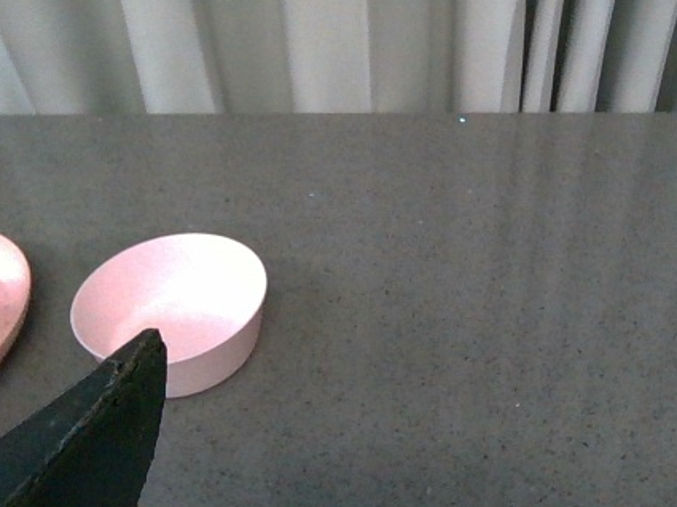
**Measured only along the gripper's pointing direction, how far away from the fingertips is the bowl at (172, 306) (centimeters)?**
Still 27.2 cm.

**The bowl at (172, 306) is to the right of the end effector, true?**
No.

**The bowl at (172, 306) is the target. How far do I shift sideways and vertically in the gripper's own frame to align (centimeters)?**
You'd move 15.2 cm left and 21.4 cm down.

